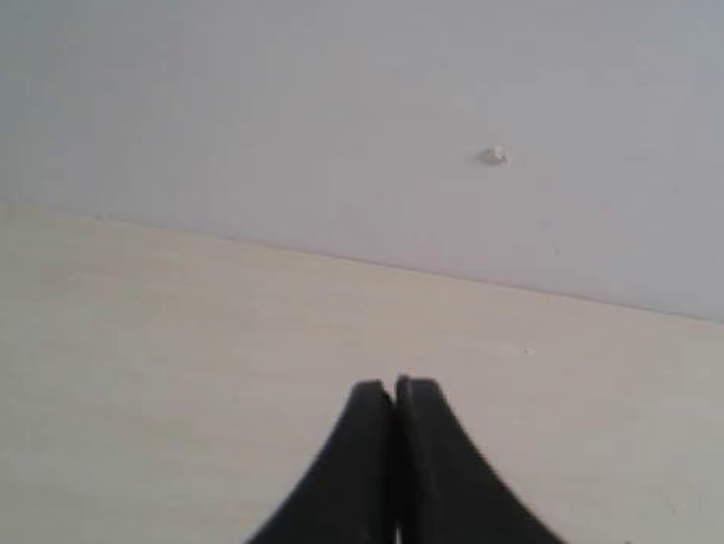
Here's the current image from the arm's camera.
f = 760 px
Prompt: What is the direct line distance between the surface at (612, 261) and the surface at (118, 127)?
Response: ~17.9 inches

Prompt: Find the distance between the surface at (199, 122) and the surface at (656, 357).
Response: ~17.1 inches

Prompt: For the log: distance between the surface at (562, 84) and the surface at (224, 299)?
Response: ~12.7 inches

Prompt: Can you tell how far the surface at (562, 84) is from the camera?
Response: ~24.0 inches

Prompt: does the surface at (118, 127) exceed 10 inches in distance from the camera
Response: Yes

Prompt: I need to know if the surface at (656, 357) is closer than 47 inches to the camera.
Response: Yes

